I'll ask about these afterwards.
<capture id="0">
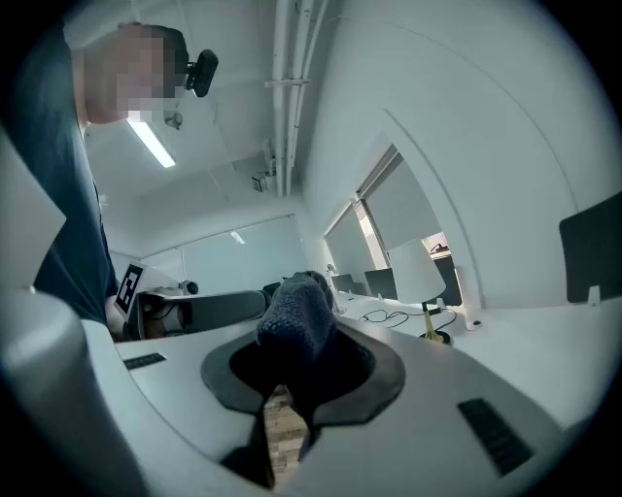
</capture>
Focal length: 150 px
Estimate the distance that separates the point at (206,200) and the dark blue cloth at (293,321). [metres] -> 3.93 m
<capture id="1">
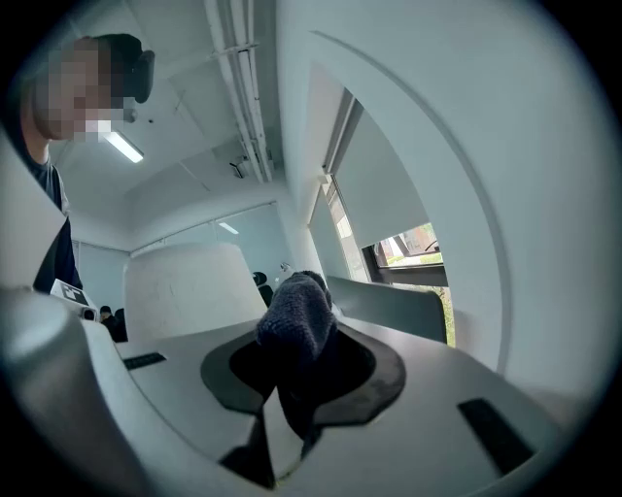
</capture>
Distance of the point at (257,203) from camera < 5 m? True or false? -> true
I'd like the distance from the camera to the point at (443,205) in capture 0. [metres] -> 0.53 m
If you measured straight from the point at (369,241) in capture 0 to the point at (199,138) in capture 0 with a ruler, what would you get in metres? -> 3.42 m
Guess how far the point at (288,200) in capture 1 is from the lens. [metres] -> 2.86 m
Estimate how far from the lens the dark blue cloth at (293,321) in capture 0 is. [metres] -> 0.06 m
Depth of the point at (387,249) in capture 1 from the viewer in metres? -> 1.08 m
